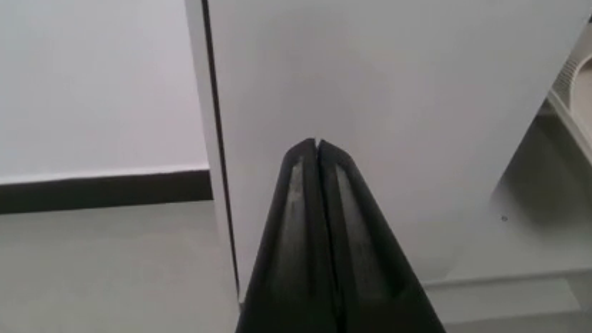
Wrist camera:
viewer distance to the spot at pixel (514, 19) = 10.7 in
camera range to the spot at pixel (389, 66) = 11.1 in
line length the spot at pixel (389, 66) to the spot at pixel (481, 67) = 2.4 in
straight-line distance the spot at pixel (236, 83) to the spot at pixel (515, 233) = 16.8 in
